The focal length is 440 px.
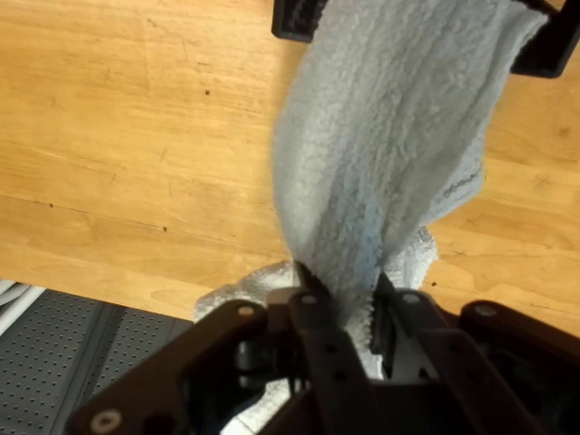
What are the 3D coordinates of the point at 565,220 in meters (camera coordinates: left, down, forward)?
(-0.241, 0.003, 0.412)

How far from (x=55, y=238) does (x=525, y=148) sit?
0.499 meters

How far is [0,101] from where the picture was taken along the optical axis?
16.14 inches

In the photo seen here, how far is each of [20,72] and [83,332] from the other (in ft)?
2.820

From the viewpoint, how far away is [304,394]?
0.299ft

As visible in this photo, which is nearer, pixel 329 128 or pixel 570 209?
pixel 329 128

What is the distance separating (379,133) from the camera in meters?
0.143

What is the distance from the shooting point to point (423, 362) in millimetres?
101

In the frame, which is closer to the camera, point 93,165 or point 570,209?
point 570,209

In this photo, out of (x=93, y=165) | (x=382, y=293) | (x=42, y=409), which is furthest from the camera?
(x=42, y=409)

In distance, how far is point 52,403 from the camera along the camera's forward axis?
0.965m

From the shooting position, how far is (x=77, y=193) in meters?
0.467

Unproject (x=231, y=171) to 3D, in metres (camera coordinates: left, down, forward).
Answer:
(0.057, -0.045, 0.425)

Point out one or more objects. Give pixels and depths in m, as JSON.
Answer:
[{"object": "towel", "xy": [385, 132], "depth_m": 0.143}]

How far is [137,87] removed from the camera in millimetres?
384

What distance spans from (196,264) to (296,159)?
1.263 feet

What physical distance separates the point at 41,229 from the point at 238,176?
10.45 inches

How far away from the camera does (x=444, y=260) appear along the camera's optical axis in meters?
0.456
